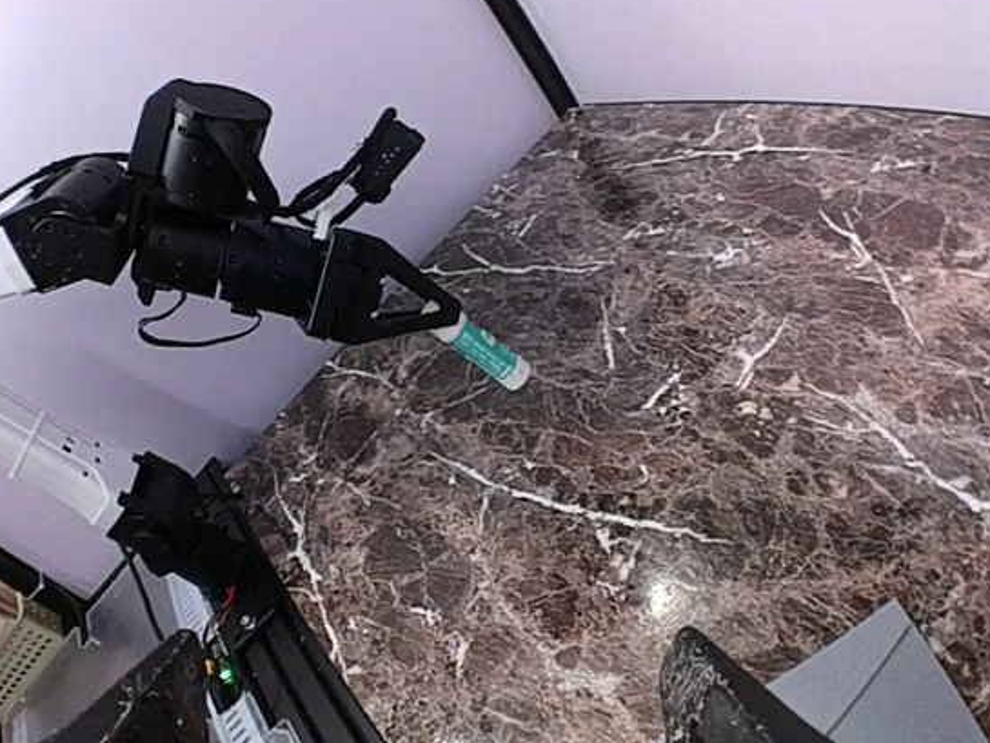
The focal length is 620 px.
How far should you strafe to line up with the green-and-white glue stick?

Best guess: 0.019 meters right.

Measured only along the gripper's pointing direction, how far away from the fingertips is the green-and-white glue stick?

0.327 meters.

